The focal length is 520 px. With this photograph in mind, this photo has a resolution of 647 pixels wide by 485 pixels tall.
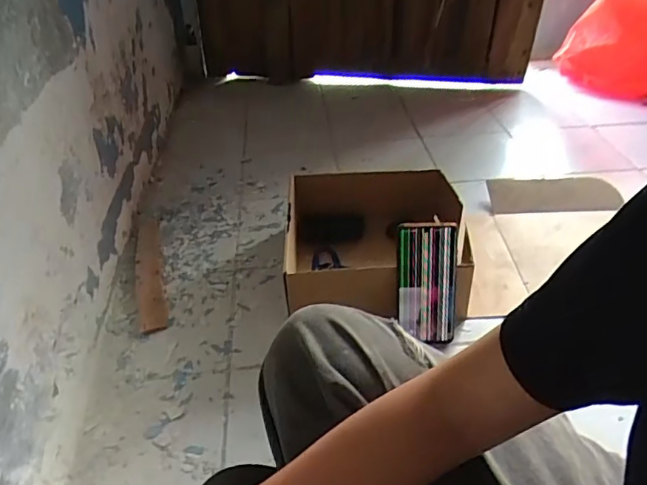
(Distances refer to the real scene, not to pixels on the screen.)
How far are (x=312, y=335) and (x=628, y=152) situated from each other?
1.191 meters

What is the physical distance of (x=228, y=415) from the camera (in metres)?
0.647

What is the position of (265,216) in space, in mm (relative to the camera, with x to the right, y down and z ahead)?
(-110, -48, 976)

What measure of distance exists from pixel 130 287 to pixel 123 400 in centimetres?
21.8

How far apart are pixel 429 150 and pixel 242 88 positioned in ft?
2.315

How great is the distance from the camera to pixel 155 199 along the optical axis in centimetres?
103.0

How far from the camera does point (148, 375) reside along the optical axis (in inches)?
27.57

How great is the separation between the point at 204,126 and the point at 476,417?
111.1 centimetres

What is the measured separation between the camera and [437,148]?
1.204 metres

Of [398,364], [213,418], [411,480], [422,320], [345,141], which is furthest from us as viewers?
[345,141]

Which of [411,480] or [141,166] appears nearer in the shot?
[411,480]

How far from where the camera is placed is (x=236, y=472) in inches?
18.64

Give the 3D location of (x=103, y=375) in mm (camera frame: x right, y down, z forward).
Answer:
(-302, 182, 714)

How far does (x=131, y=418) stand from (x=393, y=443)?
1.383 feet

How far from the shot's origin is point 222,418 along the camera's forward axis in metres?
0.645

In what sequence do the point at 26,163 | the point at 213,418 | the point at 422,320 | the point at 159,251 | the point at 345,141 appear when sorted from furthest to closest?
the point at 345,141
the point at 159,251
the point at 422,320
the point at 213,418
the point at 26,163

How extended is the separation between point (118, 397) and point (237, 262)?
283mm

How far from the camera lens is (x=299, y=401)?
0.417 metres

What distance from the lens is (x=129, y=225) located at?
92.6 cm

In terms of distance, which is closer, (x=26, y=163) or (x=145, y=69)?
(x=26, y=163)

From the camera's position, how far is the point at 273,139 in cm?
135.1

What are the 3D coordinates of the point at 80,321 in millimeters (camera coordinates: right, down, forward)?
(-327, 106, 699)

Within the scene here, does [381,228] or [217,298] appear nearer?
[217,298]
